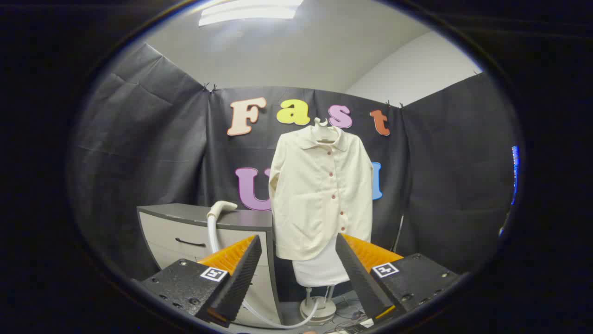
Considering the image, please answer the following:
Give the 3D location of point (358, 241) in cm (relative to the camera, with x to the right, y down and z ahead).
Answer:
(5.7, 7.5, 12.4)

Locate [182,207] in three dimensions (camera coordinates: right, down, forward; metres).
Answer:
(-0.533, 0.177, 0.523)

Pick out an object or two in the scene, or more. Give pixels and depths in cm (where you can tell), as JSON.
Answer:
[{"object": "white hanger hook", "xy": [318, 123]}, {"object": "grey cabinet", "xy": [185, 232], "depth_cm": 34.2}, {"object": "white form", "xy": [322, 269], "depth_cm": 48.1}]

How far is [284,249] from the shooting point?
0.507 metres

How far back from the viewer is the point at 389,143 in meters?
1.074

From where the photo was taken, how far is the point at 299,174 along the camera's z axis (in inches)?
23.08

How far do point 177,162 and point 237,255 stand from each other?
0.838 metres

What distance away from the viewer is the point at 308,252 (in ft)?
1.634

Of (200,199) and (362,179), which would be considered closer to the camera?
(362,179)

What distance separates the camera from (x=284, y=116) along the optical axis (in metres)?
0.973

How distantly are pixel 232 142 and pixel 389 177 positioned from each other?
1144 mm

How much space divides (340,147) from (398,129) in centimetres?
87.4

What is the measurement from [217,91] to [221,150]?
579 millimetres

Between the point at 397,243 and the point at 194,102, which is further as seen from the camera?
the point at 397,243

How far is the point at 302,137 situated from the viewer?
2.081ft

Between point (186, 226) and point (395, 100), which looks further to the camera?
point (395, 100)

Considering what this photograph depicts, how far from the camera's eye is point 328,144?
626 millimetres

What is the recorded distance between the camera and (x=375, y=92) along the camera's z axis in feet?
5.285
